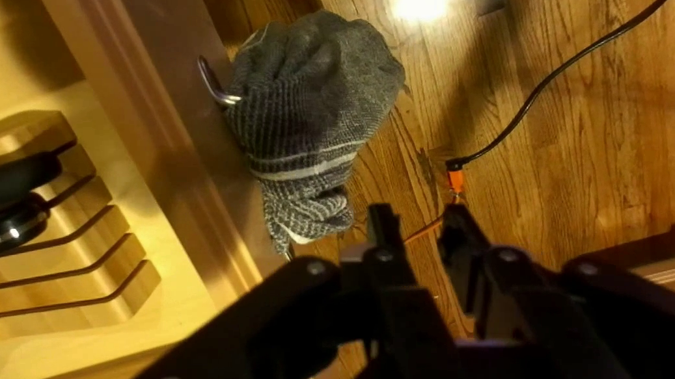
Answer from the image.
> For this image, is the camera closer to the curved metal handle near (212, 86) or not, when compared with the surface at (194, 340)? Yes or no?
no
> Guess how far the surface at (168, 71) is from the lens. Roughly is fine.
201 mm
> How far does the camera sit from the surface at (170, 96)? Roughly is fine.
195 mm
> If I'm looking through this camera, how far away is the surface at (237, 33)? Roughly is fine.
1025 mm
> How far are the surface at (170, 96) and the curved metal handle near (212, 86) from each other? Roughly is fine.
49 mm
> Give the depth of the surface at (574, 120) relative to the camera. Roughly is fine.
1090 mm
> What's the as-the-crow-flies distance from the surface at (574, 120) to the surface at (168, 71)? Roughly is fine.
1082 mm
